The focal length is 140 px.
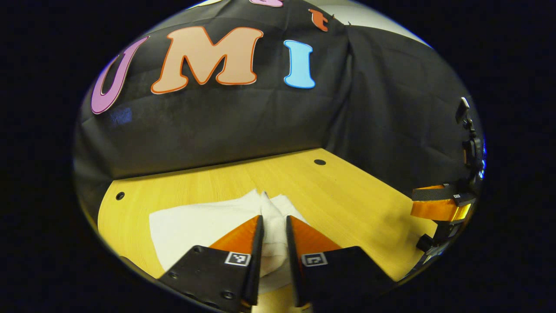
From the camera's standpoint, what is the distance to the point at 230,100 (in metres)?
0.388

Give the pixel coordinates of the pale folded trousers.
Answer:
(195, 224)

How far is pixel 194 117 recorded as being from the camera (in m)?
0.355

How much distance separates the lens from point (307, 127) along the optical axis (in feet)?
1.950

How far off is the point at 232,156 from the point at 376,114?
793 mm

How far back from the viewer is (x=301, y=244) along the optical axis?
0.082 meters

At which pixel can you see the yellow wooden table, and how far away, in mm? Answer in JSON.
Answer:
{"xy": [347, 191], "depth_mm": 408}

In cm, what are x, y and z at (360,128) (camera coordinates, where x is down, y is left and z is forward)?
(-19.9, -46.4, 66.5)

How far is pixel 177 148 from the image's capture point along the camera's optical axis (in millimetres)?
376

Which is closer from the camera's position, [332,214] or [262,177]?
[332,214]

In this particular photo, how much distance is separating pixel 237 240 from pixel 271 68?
20.79 inches

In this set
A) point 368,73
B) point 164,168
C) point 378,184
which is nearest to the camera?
point 164,168

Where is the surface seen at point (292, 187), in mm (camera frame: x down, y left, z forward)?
(96, -44, 414)

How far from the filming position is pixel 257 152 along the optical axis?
21.49 inches

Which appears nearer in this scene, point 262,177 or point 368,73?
point 262,177

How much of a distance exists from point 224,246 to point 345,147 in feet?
2.596

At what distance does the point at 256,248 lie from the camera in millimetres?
76

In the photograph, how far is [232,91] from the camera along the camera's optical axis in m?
0.373

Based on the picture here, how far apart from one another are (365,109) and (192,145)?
846 millimetres
